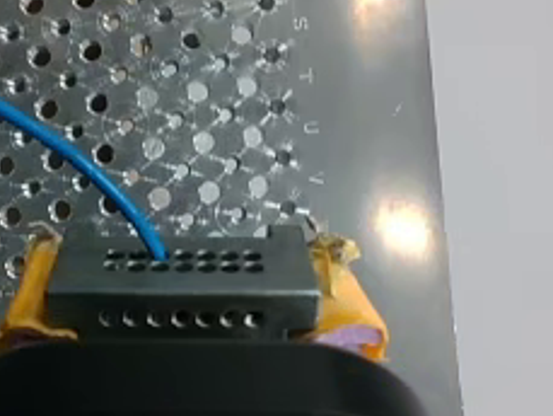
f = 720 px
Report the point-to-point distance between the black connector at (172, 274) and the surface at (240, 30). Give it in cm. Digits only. 20.1
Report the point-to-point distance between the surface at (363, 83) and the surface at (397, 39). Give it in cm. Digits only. 2.2
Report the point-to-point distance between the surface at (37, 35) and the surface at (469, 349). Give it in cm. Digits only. 22.3
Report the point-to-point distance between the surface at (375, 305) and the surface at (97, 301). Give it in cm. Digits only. 21.9
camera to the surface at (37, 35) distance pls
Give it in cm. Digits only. 28.4
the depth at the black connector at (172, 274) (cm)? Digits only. 11.2
